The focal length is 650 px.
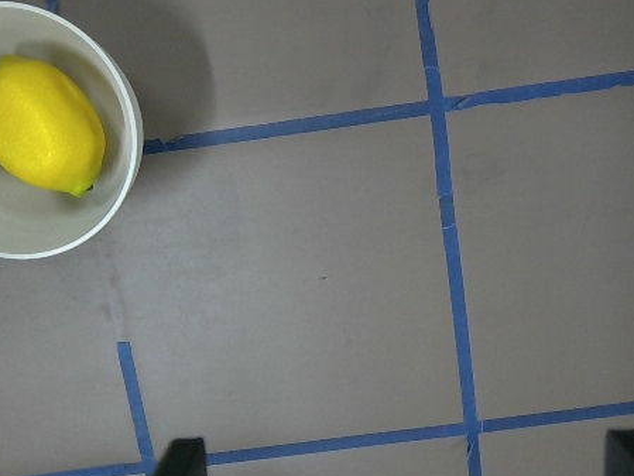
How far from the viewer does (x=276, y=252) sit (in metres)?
0.470

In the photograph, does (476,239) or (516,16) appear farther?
(476,239)

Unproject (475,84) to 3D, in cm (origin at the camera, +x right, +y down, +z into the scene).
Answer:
(10.7, -10.4, 43.2)

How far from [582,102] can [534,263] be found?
11.7 centimetres

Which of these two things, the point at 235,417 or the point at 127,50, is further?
the point at 235,417

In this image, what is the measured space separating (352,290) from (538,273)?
0.134 metres

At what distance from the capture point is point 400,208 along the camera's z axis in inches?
17.95

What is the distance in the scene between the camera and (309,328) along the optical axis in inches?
18.94

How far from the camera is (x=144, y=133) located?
458 mm

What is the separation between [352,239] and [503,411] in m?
0.173

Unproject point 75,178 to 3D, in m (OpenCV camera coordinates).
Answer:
(-0.152, -0.038, 0.421)

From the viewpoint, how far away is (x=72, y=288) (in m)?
0.489

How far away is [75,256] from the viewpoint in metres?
0.483

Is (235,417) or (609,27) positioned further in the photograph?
(235,417)

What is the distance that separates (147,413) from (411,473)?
205 millimetres

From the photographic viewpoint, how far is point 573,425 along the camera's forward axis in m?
0.483

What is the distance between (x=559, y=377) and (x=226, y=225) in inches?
10.53

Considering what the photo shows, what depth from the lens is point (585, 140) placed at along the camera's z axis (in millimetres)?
435

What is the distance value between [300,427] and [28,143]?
274 mm

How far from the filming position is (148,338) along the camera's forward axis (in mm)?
493

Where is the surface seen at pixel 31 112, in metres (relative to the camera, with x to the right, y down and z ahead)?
(-0.170, -0.075, 0.398)
